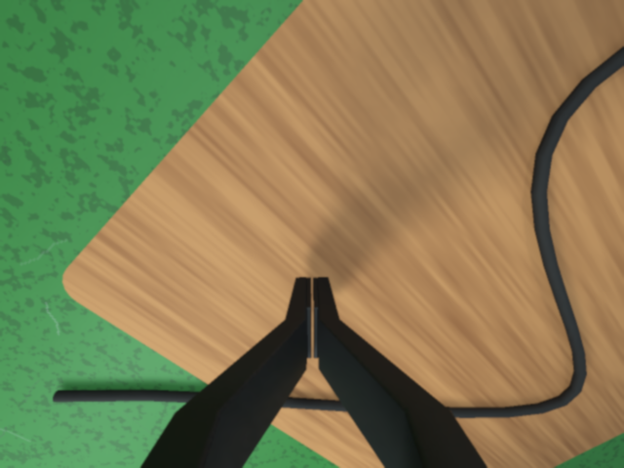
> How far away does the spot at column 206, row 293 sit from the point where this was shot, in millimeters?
123 mm
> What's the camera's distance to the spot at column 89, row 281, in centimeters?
11.8 cm
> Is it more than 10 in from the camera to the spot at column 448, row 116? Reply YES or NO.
NO
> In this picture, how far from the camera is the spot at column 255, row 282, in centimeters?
12.2 cm
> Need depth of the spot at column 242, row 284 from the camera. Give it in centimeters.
12.2 cm
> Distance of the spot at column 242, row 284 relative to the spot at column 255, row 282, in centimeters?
0.5 cm
